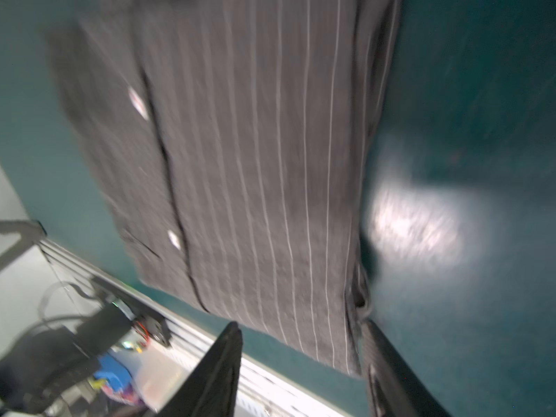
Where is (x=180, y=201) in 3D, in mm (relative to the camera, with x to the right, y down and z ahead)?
(-72, -5, 179)

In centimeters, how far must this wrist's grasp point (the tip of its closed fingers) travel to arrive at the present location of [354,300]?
8.3

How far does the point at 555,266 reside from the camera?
0.103m

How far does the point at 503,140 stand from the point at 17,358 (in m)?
0.520

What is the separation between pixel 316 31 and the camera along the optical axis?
0.325 ft

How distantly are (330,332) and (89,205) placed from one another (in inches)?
14.62

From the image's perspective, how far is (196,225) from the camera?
0.182 m

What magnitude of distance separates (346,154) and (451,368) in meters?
0.162

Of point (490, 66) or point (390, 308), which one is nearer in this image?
point (490, 66)

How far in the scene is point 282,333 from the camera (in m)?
0.202

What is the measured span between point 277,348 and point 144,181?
20.7 cm

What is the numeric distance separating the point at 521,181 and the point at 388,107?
2.64 inches

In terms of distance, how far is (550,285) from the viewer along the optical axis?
0.352 ft

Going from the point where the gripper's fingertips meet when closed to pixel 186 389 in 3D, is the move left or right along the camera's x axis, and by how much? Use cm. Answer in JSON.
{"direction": "left", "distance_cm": 3.1}

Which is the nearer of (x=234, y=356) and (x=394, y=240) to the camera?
(x=234, y=356)

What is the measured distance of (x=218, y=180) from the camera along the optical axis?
15.1 cm

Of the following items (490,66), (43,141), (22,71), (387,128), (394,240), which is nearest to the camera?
(490,66)

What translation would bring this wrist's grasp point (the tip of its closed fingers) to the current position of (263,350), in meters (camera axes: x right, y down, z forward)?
(-0.022, 0.108, 0.186)

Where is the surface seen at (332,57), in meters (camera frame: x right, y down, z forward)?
(0.025, -0.063, 0.101)

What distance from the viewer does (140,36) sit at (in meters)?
0.135

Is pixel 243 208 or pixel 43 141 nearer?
pixel 243 208

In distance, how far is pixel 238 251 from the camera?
0.576ft

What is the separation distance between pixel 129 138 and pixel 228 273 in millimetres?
121

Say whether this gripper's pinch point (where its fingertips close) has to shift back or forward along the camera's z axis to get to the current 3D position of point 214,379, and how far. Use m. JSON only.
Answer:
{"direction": "back", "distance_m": 0.022}

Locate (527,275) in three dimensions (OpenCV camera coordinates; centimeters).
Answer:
(12.8, 3.2, 11.1)

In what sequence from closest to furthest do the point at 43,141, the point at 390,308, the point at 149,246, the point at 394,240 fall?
1. the point at 394,240
2. the point at 390,308
3. the point at 149,246
4. the point at 43,141

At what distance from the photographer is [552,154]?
0.088m
